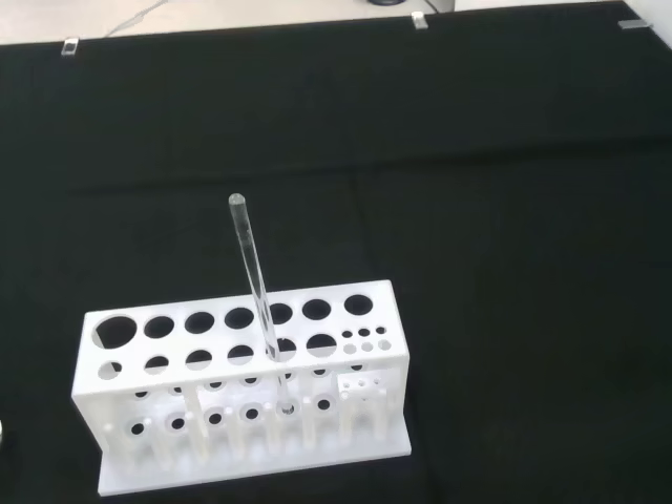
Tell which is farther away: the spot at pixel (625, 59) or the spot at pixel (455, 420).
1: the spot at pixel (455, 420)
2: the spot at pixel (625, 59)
2: the spot at pixel (625, 59)
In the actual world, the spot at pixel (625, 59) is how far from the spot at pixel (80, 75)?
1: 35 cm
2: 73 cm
2: 73 cm
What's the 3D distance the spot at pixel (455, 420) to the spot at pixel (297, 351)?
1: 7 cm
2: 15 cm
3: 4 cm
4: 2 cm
2: 15 cm
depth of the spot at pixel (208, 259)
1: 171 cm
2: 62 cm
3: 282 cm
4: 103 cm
2: 62 cm
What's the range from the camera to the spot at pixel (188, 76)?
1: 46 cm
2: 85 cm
2: 85 cm
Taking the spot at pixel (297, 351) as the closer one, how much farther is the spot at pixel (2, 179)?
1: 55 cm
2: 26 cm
2: 26 cm
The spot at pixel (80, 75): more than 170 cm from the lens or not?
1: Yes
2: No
2: No
